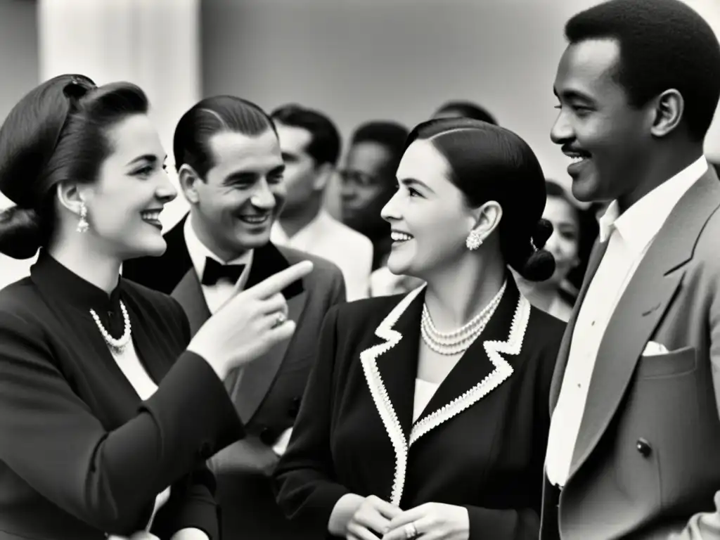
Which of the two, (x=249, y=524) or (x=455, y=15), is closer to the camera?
(x=249, y=524)

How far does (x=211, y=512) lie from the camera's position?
2363 millimetres

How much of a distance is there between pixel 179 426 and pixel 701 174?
1.00 meters

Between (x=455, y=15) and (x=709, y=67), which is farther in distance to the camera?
(x=455, y=15)

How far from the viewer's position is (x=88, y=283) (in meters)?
2.25

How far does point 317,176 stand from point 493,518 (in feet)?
6.87

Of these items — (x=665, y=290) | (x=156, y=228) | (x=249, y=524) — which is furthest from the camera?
(x=249, y=524)

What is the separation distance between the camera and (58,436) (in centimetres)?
207

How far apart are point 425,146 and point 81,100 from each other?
67 centimetres

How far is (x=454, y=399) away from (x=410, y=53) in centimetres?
363

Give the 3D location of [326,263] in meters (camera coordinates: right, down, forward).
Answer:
(-0.09, -0.02, 3.11)

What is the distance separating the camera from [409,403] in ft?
7.70

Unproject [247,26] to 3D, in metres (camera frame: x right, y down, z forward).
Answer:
(-0.53, -1.14, 5.60)

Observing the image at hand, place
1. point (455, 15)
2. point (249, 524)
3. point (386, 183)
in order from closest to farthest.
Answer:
point (249, 524) < point (386, 183) < point (455, 15)

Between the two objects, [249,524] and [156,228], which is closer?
[156,228]

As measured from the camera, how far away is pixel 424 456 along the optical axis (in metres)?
2.31

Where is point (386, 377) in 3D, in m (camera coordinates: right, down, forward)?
(0.05, 0.21, 2.37)

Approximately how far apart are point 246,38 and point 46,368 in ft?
12.2

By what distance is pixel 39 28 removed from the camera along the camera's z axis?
15.2ft

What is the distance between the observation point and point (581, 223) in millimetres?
3307

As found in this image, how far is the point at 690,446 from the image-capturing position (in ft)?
6.21

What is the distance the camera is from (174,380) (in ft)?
7.00

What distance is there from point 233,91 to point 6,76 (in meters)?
1.14
